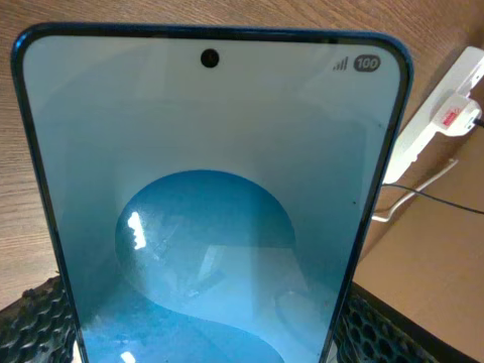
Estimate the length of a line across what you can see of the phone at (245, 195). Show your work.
Real size ≈ 6.9 cm
Edge pixels: (40, 192), (376, 197)
Size in pixels = √((376 − 40)² + (197 − 192)²) = 336 px
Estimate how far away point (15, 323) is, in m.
0.071
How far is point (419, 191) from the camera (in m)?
0.770
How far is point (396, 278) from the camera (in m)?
0.811
